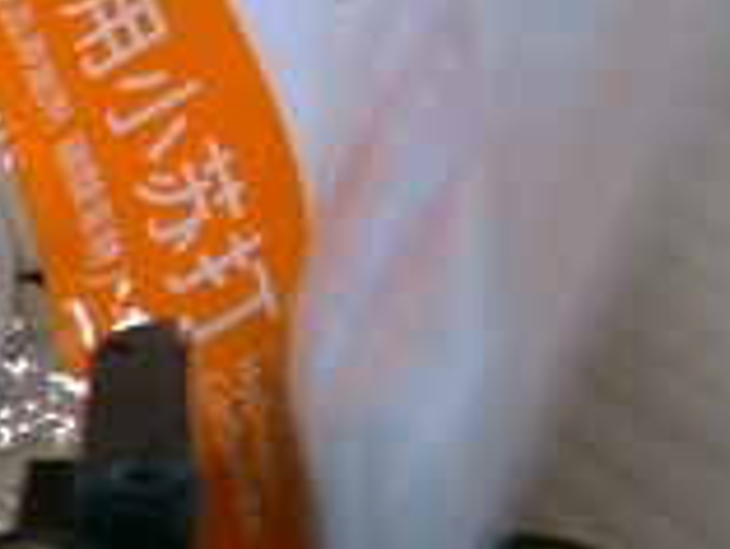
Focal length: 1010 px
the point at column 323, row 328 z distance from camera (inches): 3.6
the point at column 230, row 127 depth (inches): 5.0
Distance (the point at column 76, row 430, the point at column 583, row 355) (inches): 2.3
